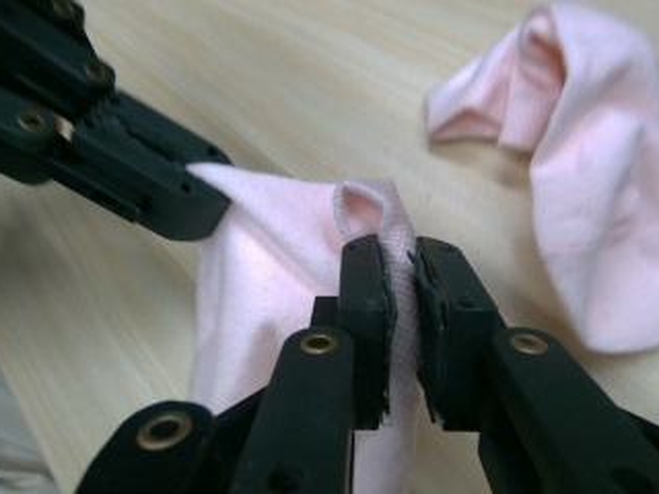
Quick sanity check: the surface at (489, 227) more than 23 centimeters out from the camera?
no
